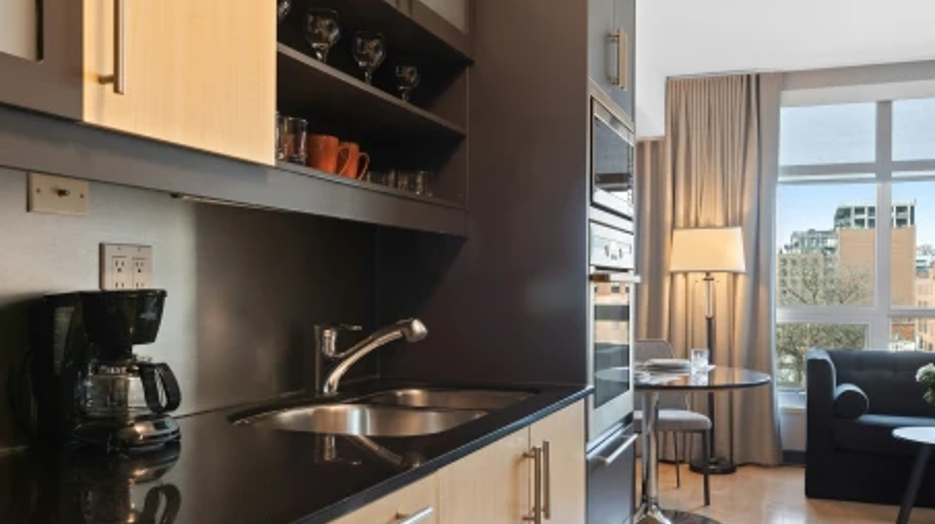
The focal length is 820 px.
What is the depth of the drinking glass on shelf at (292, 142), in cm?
168.5
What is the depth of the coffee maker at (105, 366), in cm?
131.2
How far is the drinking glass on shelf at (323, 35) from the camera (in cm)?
176.4
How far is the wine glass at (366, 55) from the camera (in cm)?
192.8
